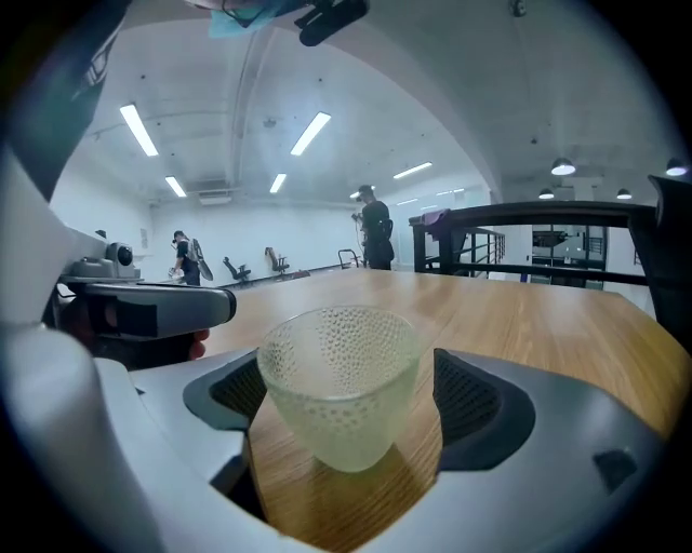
### From the camera, how far is the spot at pixel (330, 174)? Measure in m. No need to be exact. Format: JSON
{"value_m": 4.8}

### please estimate depth for the spot at pixel (317, 286)
Measure in m. No need to be exact. Format: JSON
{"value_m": 0.6}

### I want to know how far the spot at pixel (274, 273) is from the spot at pixel (317, 286). Measure in m. No need to be exact. Format: JSON
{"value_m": 5.4}

### Find the real distance, not the image one, between the spot at pixel (208, 205) and the spot at pixel (330, 174). Measure in m. No need to be exact. Format: JSON
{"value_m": 4.2}

### What's the depth to the spot at pixel (274, 273)? Measure in m. No need to be exact. Format: JSON
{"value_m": 5.4}

### In three-dimensional space, how far apart are the spot at pixel (320, 231) and the spot at pixel (288, 241)? Measure in m. No need to be exact. Format: JSON
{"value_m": 1.2}

